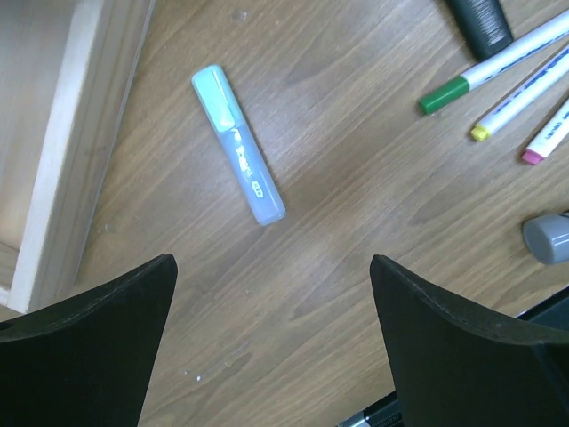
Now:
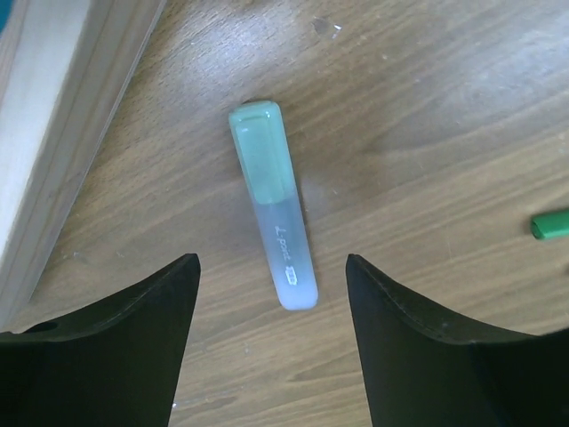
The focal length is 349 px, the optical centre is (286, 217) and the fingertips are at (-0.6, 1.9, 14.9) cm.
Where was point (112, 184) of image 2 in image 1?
[128, 158]
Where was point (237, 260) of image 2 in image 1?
[222, 198]
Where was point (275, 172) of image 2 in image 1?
[225, 105]
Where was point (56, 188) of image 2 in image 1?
[88, 149]
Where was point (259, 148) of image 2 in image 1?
[211, 90]
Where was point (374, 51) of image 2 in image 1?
[270, 20]
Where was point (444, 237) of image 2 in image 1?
[363, 137]
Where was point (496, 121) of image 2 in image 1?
[360, 40]
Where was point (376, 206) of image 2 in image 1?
[306, 124]
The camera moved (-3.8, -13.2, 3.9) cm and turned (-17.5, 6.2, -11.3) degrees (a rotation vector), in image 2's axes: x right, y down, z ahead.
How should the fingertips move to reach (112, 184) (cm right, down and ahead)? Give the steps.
Same point in image 1: (128, 158)
Lens distortion: small
With the camera's turn undone = (128, 158) rotated by (17.5, -6.2, 11.3) degrees = (85, -11)
Disparity in y = -11 − 184 = -195 px
Pixels from centre = -11 − 217 = -228 px
Depth = (focal length × move down − pixels from centre × move ahead) / disparity = (349 × (-13.2) − (-228) × 3.9) / (-195) = (-4606.8 − (-889.2)) / (-195) = -3717.6 / (-195) = 19.1 cm
Right of the camera = (x − centre x) × depth / focal length = (112 − 286) × 19.1 / 349 = -9.5 cm
Down from the camera = (y − centre y) × depth / focal length = (184 − 217) × 19.1 / 349 = -1.8 cm
From the fingertips = (right, down, depth) − fingertips = (-9.5, -1.8, 19.1) − (-0.6, 1.9, 14.9) = (-8.9, -3.7, 4.2) cm
Is that point where the fingertips would close? no
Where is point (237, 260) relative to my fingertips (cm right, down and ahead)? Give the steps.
Same point in image 1: (222, 198)
Lens distortion: small
With the camera's turn undone = (222, 198) rotated by (17.5, -6.2, 11.3) degrees = (192, 66)
Disparity in y = 66 − 260 = -194 px
Pixels from centre = 66 − 217 = -151 px
Depth = (focal length × move down − pixels from centre × move ahead) / disparity = (349 × (-13.2) − (-151) × 3.9) / (-194) = (-4606.8 − (-588.9)) / (-194) = -4017.9 / (-194) = 20.7 cm
Right of the camera = (x − centre x) × depth / focal length = (237 − 286) × 20.7 / 349 = -2.9 cm
Down from the camera = (y − centre y) × depth / focal length = (260 − 217) × 20.7 / 349 = 2.6 cm
From the fingertips = (right, down, depth) − fingertips = (-2.9, 2.6, 20.7) − (-0.6, 1.9, 14.9) = (-2.3, 0.7, 5.8) cm
Is that point where the fingertips would close? no
